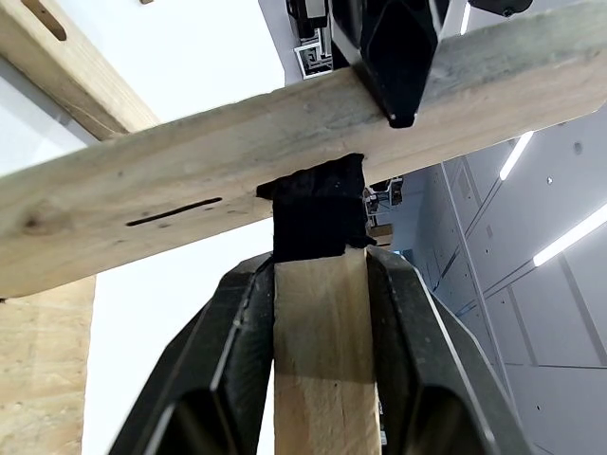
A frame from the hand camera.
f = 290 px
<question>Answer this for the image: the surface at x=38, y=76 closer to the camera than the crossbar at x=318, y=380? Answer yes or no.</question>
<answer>No.</answer>
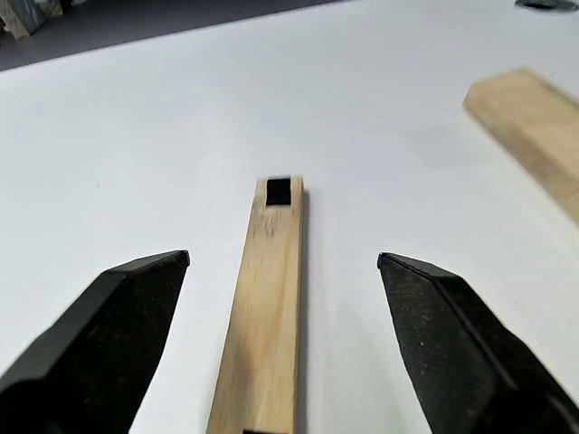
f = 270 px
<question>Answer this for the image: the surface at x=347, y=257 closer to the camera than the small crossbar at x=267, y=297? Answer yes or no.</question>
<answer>No.</answer>
